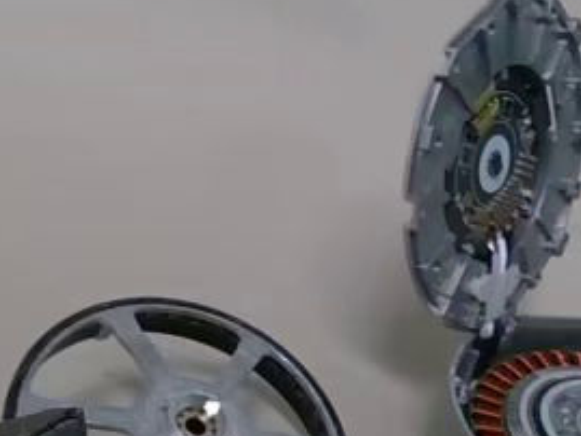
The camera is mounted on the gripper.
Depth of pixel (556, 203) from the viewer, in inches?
10.0 in
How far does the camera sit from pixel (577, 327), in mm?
245 mm
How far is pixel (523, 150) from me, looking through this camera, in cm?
23.9 cm
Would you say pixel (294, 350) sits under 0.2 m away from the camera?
No
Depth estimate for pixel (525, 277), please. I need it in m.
0.243 m
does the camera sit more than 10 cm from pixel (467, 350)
Yes
